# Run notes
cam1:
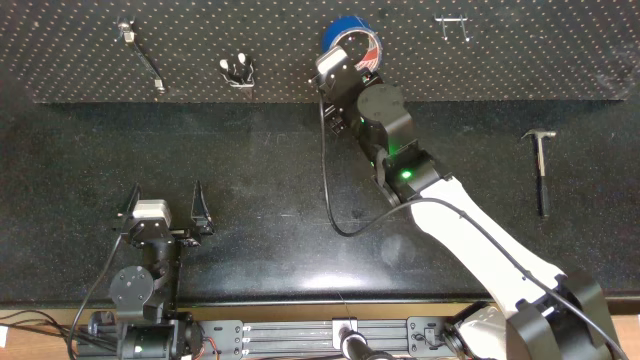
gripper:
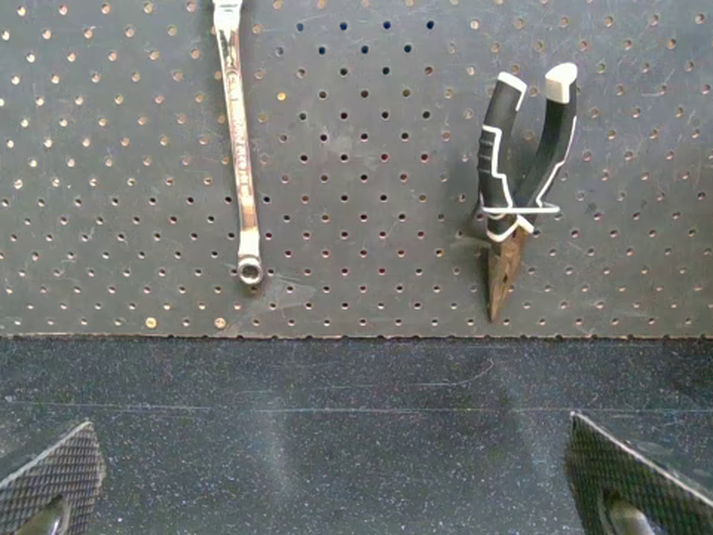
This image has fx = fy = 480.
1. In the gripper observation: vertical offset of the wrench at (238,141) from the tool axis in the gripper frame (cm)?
1.0 cm up
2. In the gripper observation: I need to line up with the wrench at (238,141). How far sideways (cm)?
6.8 cm to the left
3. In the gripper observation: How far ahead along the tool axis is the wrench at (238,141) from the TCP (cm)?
23.6 cm
